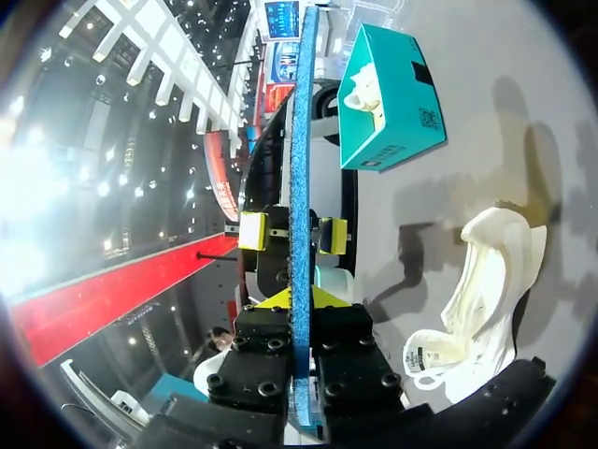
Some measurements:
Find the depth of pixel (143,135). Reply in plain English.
The camera sees pixel (143,135) at a depth of 388cm.
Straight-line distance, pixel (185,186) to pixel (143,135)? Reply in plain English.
The real-world distance between pixel (185,186) and pixel (143,135) is approximately 236cm.
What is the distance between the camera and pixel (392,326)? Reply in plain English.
Relative to the camera, pixel (392,326) sits at a depth of 48cm.
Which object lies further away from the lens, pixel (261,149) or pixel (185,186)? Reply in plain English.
In this photo, of pixel (261,149) and pixel (185,186), the more distant one is pixel (185,186).
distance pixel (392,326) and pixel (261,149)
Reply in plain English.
Measured point to point, pixel (392,326) and pixel (261,149) are 256cm apart.
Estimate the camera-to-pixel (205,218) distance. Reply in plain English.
The range from the camera to pixel (205,218) is 665cm.
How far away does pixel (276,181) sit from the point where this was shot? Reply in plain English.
In this image, the depth of pixel (276,181) is roughly 271cm.
